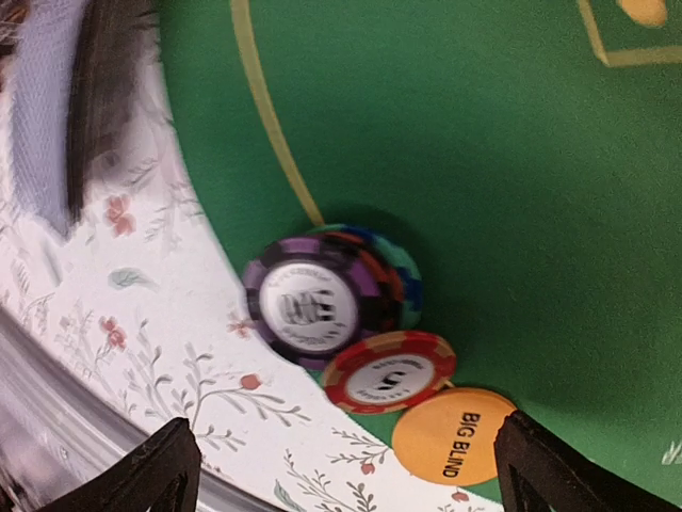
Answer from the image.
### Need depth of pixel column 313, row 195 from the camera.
10.5cm from the camera.

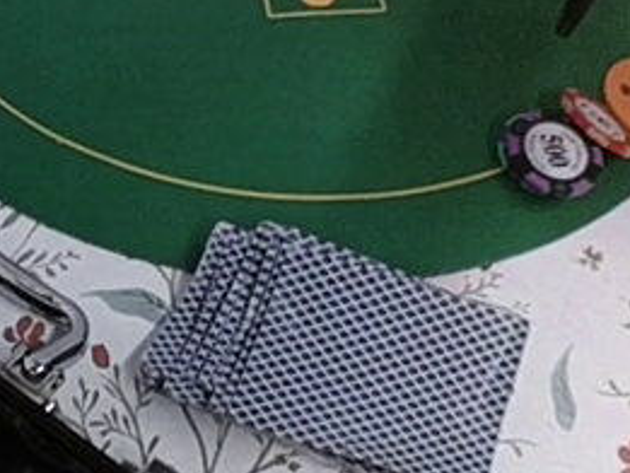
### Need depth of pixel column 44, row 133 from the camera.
32.6cm from the camera.

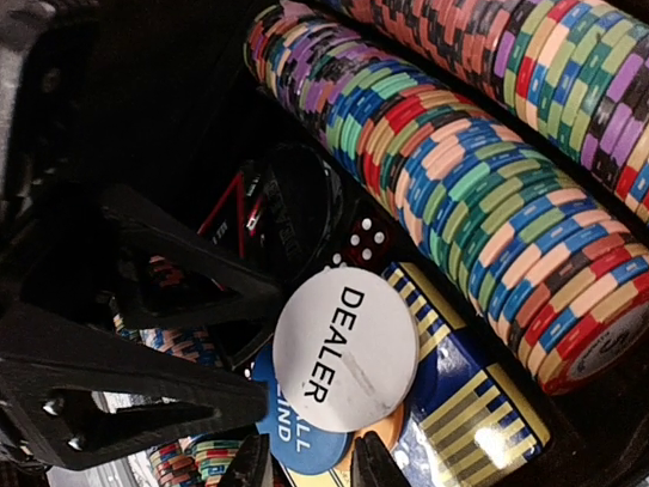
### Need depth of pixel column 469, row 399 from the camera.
9.5cm from the camera.

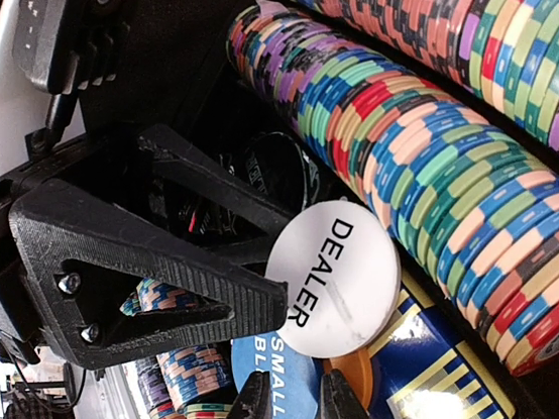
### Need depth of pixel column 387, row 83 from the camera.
9.6cm from the camera.

